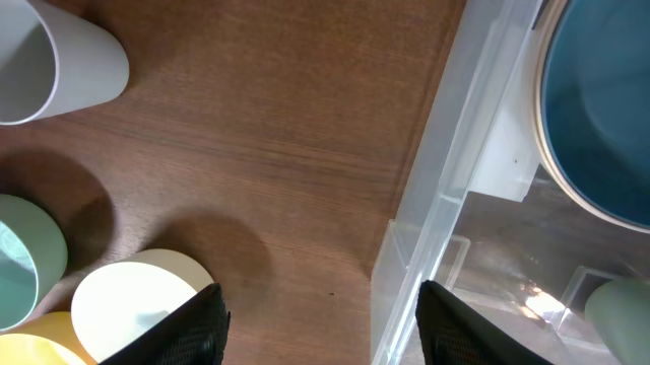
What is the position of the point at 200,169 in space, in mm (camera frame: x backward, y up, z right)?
(-282, 12, -107)

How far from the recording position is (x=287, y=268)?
0.993ft

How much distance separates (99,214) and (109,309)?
85mm

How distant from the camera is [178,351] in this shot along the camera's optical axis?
6.5 centimetres

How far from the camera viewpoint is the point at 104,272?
25.9cm

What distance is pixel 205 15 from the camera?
0.250 m

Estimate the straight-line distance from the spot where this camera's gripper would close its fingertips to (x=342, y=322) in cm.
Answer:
24.2

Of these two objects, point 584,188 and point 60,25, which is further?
point 584,188

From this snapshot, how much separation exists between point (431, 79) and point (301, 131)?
0.109 m

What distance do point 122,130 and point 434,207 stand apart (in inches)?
10.25

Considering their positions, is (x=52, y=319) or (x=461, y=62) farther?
(x=52, y=319)

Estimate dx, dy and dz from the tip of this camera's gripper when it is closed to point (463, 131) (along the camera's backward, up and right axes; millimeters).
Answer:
(-43, 56, 59)

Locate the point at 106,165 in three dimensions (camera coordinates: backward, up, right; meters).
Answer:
(-0.285, 0.015, -0.191)

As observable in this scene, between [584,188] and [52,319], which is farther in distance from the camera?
[52,319]

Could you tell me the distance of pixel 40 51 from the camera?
0.789 feet

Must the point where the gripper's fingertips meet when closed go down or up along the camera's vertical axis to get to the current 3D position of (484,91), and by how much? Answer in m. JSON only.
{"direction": "up", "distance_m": 0.070}

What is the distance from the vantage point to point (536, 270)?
29.1 centimetres

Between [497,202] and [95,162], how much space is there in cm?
34.6

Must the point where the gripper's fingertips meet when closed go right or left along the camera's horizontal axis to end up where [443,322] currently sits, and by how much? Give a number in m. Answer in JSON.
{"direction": "right", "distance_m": 0.028}

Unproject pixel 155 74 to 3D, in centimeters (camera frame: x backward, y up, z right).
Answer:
(-26.3, 8.8, -13.6)

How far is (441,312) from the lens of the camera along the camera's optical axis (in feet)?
0.256

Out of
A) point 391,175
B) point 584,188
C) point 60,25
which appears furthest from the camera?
point 391,175

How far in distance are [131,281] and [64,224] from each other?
0.097 metres

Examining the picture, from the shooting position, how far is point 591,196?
212 millimetres

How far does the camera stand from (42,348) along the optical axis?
333 millimetres

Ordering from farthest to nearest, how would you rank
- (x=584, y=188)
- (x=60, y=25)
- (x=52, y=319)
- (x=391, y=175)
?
(x=52, y=319)
(x=391, y=175)
(x=584, y=188)
(x=60, y=25)

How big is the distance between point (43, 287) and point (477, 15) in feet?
1.323
